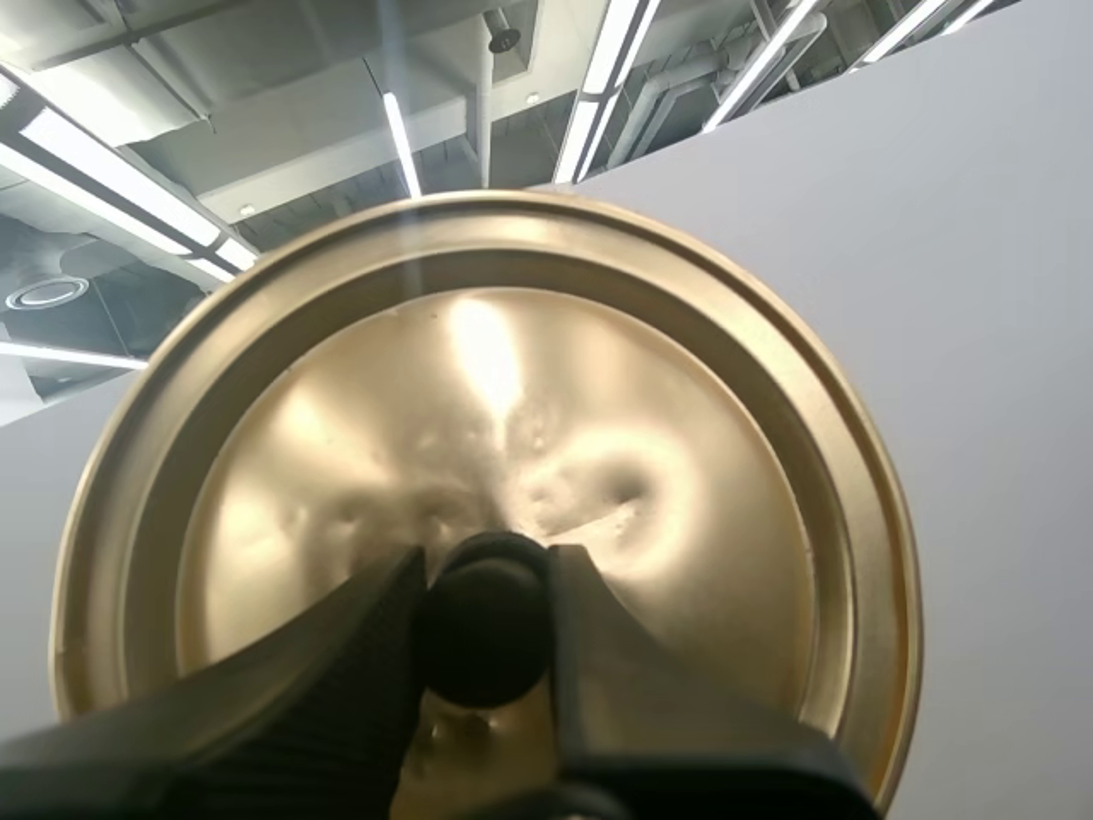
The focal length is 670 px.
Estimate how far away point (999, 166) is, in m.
0.40
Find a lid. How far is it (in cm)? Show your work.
Location: (446, 368)
Edges: (107, 433), (908, 521)
Size in the image = sqrt((908 - 107)**2 + (521 - 433)**2) = 806 px
True size ~ 15.9 cm
Depth = focal length * true size / size in the image = 670 * 15.9 / 806 = 13.2 cm
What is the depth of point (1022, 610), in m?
0.40
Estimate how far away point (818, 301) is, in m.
0.39
